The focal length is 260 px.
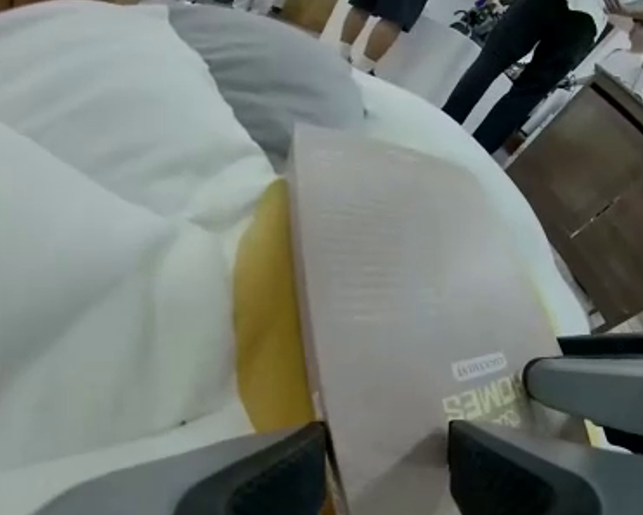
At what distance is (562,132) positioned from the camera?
656 mm

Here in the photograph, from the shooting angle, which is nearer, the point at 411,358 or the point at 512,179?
the point at 411,358

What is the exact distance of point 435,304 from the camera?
107mm

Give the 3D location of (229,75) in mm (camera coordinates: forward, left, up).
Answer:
(252, 101, 189)

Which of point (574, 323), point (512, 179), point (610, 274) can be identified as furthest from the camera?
point (512, 179)

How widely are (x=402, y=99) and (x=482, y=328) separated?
15.58 inches

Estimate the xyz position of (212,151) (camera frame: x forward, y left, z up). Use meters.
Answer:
(0.212, 0.091, 0.087)

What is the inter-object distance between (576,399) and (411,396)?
10.1cm

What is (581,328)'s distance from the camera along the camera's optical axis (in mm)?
270

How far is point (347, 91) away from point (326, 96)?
47 millimetres

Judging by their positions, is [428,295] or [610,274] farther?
[610,274]

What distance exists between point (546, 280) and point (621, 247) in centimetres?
71.6

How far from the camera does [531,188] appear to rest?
782 mm

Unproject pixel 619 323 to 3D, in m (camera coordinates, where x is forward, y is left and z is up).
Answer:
(0.519, -1.018, -0.193)

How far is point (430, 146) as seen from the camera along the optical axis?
31.9 cm

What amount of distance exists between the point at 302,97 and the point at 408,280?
26.3 centimetres

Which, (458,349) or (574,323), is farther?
(574,323)

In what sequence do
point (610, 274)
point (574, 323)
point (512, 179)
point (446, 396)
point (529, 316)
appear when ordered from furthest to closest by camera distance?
point (512, 179), point (610, 274), point (574, 323), point (529, 316), point (446, 396)

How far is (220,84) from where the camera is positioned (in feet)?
0.818

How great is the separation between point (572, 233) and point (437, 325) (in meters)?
1.010

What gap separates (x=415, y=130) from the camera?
332mm

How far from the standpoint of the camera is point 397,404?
0.086 meters

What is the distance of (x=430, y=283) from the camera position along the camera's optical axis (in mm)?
112
